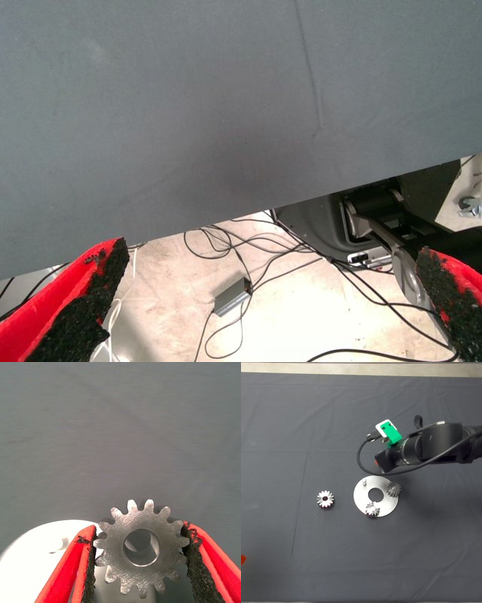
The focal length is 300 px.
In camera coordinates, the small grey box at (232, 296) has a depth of 162.2 cm.
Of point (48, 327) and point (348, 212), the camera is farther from point (348, 212).
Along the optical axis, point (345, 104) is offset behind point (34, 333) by 21.5 cm.
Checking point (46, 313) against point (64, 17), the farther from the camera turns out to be point (64, 17).
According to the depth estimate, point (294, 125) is 28.6 cm from the camera.
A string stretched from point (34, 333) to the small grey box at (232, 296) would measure 166.4 cm.
